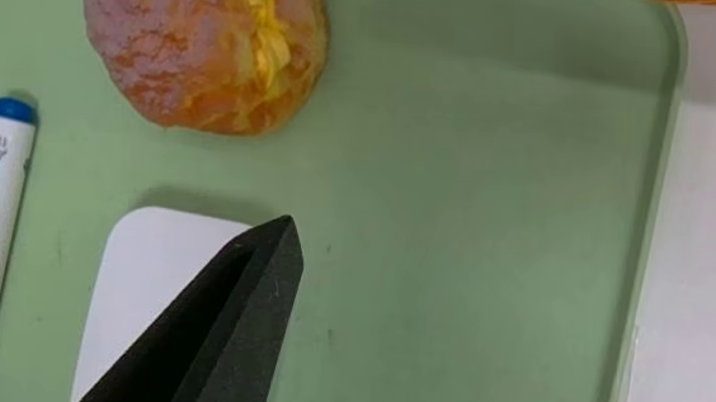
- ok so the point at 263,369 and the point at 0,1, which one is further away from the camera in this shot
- the point at 0,1
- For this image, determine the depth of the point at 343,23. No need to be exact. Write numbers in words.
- thirty-three centimetres
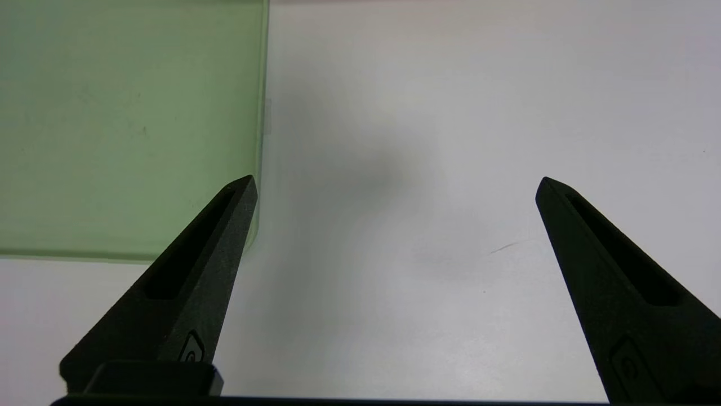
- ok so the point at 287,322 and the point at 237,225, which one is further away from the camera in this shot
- the point at 287,322
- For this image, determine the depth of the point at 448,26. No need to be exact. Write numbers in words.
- thirty centimetres
